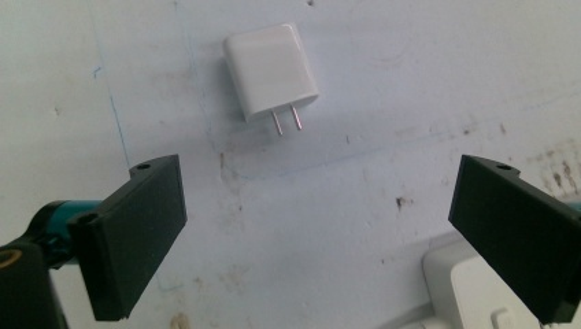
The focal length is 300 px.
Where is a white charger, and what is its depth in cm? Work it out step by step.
Location: (270, 70)
Endpoints: (236, 92), (310, 68)
Apparent size = sqrt((310 - 236)**2 + (92 - 68)**2) = 78 px
Real size ~ 4.8 cm
Depth = focal length * real size / apparent size = 300 * 4.8 / 78 = 18.5 cm
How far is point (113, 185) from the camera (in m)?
0.18
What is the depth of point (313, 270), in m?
0.20
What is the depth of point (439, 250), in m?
0.21
